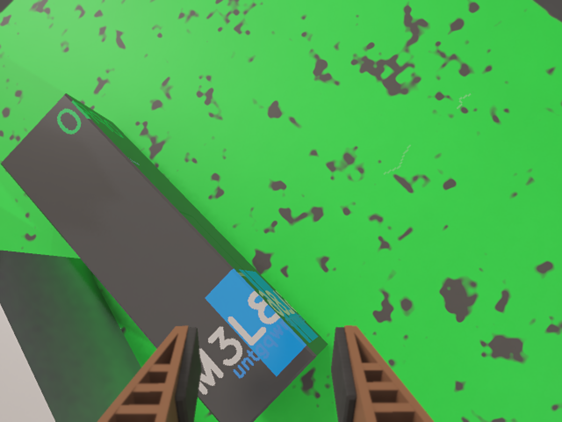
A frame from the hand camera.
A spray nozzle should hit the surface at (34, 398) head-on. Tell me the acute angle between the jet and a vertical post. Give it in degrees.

0

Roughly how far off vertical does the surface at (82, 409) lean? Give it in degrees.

0

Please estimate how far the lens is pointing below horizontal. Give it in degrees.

75

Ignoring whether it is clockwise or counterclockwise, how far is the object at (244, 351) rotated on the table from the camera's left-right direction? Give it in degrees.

45

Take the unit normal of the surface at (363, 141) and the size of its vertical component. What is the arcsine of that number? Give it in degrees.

90

